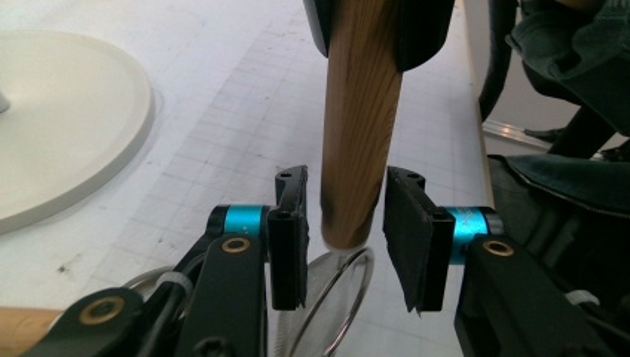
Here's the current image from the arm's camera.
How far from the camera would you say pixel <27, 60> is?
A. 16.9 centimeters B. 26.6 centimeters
B
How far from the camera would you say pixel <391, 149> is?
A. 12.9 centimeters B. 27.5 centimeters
B
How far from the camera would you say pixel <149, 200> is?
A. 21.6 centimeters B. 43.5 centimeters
A
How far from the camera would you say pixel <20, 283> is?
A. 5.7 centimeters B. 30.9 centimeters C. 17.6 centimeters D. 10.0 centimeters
C
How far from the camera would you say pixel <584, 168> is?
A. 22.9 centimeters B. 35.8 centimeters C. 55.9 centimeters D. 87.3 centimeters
B
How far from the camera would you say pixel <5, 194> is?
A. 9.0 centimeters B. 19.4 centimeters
B
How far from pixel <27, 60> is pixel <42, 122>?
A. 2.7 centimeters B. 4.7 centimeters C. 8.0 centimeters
C
